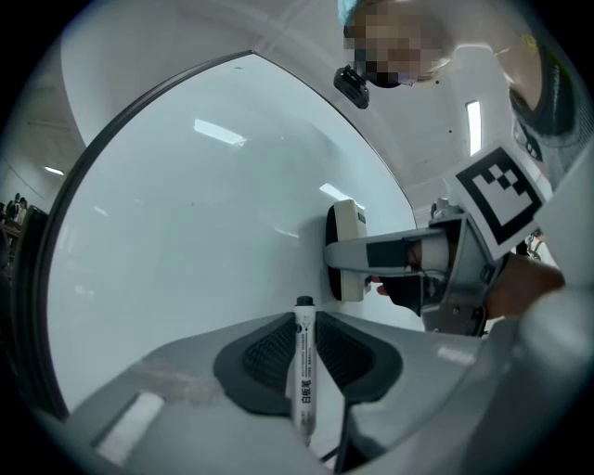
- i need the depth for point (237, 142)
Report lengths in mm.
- ~128 millimeters
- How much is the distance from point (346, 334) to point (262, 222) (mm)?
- ~112 millimeters
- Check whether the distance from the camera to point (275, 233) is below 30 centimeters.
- yes
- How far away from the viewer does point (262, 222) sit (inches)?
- ~5.1 inches
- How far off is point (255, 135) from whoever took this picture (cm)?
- ~14.5 centimeters
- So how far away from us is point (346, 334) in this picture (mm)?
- ~66 millimeters
